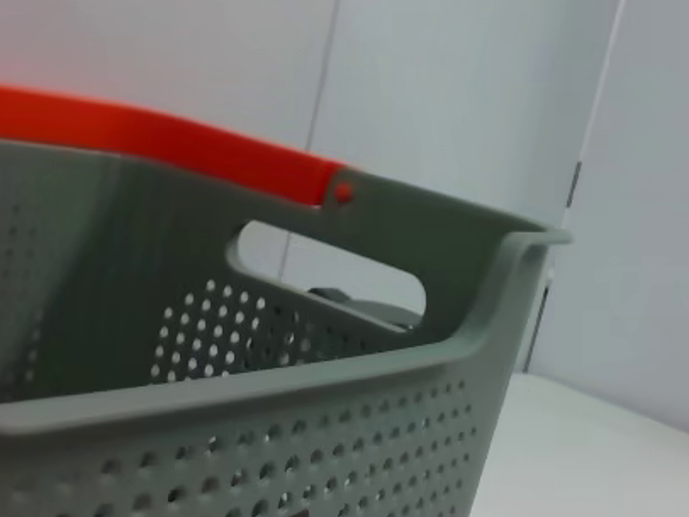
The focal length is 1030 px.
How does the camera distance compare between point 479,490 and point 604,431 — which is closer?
point 479,490

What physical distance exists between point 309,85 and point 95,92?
15.6cm

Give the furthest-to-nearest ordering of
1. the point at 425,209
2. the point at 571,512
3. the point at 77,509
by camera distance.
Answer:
the point at 571,512
the point at 425,209
the point at 77,509

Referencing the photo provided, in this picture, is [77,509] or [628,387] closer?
[77,509]

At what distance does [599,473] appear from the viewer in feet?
2.408

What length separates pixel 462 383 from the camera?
346 mm

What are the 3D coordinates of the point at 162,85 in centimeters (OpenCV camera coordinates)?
(-9.4, -8.9, 53.9)

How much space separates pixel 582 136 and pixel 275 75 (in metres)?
0.426

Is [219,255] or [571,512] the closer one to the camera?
[219,255]

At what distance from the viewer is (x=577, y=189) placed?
950 mm

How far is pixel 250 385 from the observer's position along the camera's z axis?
239mm

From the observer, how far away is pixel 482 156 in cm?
81.1

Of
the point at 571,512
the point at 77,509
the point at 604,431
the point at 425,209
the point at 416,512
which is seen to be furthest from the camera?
the point at 604,431

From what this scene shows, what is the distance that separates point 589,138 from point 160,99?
0.515 m

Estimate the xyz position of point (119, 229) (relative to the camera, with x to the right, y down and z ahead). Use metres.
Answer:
(-0.111, -0.014, 0.516)

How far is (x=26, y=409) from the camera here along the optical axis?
19.6cm

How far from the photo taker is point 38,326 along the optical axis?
19.93 inches

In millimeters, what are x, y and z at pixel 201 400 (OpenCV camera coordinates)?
(-31, 31, 224)

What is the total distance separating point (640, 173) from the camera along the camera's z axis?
0.917 meters

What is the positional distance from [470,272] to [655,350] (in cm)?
54.3

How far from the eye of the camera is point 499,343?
362 mm

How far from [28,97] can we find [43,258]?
3.04 inches

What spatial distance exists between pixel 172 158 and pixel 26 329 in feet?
0.354
